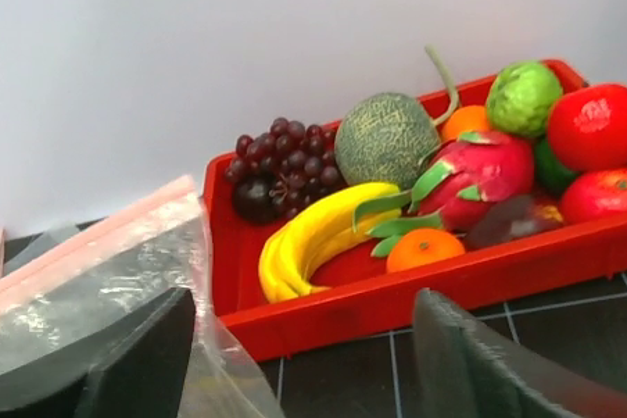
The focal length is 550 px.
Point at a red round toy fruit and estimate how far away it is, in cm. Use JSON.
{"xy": [597, 125], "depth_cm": 44.9}
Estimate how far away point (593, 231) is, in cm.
41.6
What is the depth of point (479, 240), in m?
0.47
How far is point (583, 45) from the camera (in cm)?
64.1
